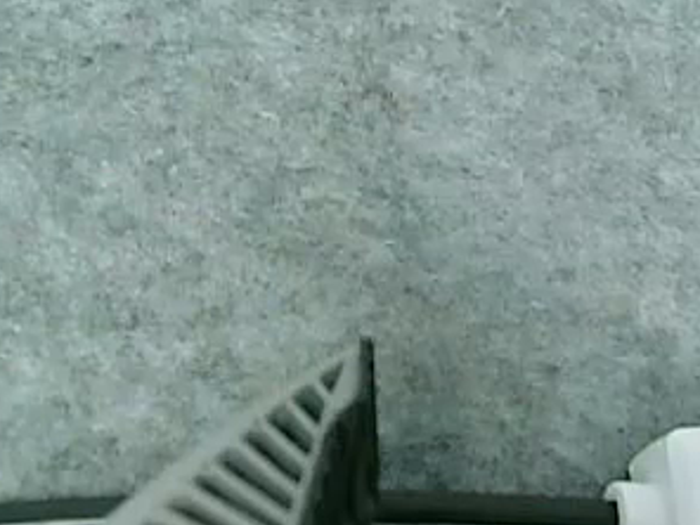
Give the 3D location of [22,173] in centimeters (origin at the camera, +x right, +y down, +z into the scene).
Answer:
(-5.9, -1.6, 20.2)

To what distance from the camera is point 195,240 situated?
203mm

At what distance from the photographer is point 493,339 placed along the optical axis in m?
0.206

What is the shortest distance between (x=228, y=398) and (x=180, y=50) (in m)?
0.076

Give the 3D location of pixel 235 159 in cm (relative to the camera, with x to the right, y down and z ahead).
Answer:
(-2.2, -2.0, 21.3)

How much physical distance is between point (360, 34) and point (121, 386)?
9.5 centimetres

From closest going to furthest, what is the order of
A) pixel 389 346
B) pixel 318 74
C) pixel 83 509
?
pixel 83 509
pixel 389 346
pixel 318 74

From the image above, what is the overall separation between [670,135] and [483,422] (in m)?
0.090

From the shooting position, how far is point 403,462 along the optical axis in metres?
0.190

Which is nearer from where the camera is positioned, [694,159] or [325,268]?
[325,268]

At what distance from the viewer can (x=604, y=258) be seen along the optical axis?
0.220m

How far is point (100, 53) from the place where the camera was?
0.716ft

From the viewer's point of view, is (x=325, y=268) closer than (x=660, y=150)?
Yes

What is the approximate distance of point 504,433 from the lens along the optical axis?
0.646 ft

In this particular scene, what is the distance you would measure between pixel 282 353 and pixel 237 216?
29mm

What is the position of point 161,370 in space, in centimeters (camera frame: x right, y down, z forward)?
(-3.2, 1.8, 19.0)

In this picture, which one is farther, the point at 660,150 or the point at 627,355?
the point at 660,150

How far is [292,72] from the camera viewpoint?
8.91 inches

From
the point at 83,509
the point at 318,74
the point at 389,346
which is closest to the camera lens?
the point at 83,509

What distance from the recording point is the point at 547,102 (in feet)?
0.782

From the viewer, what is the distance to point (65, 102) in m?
0.211

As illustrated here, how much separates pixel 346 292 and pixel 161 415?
40 millimetres

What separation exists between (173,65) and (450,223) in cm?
6.5
